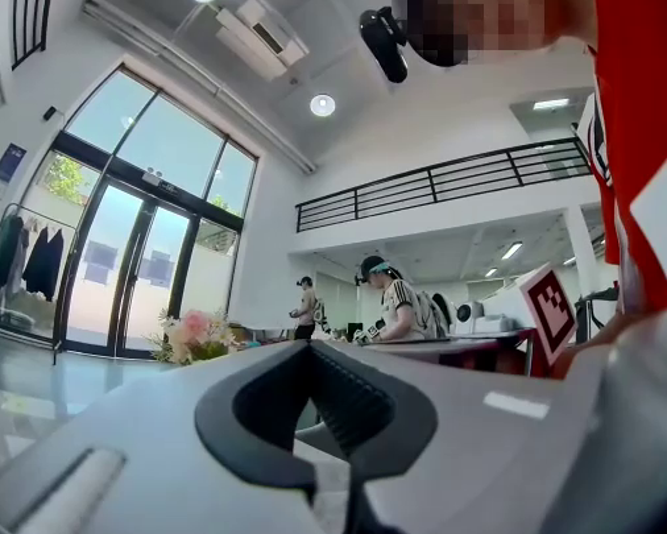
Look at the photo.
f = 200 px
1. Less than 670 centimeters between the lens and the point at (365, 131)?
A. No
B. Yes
B
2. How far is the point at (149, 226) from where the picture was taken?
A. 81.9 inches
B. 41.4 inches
A
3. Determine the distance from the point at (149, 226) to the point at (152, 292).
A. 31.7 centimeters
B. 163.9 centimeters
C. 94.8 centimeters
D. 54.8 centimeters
C
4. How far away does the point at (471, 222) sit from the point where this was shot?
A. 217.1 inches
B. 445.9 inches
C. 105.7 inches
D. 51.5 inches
C
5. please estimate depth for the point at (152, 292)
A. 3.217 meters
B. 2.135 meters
B
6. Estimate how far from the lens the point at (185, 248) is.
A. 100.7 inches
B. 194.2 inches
A
